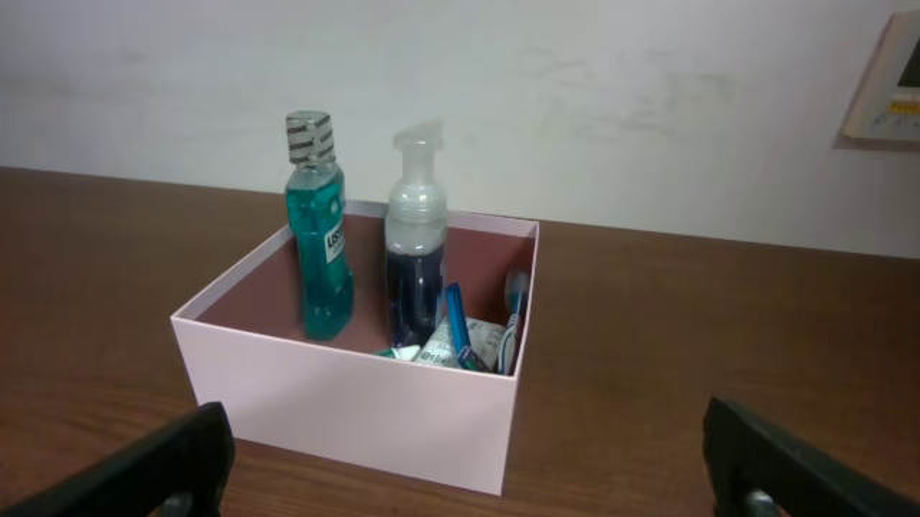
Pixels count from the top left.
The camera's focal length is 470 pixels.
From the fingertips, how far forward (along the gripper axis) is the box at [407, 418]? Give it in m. Close to 0.120 m.
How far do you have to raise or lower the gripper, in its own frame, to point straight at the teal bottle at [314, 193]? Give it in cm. Go 2.3 cm down.
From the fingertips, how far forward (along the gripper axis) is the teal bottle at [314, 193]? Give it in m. Close to 0.240 m.
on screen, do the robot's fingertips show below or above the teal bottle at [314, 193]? The robot's fingertips appear below the teal bottle at [314, 193] in the 2D image.
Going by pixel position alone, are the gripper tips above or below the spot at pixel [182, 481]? In the image, the gripper tips are above the spot at pixel [182, 481].
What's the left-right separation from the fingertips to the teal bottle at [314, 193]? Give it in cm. 10.0 cm to the left.
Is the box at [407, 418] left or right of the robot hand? For the box at [407, 418], it's left.
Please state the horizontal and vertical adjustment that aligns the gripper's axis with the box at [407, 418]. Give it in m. Move 0.027 m to the left and 0.113 m down.
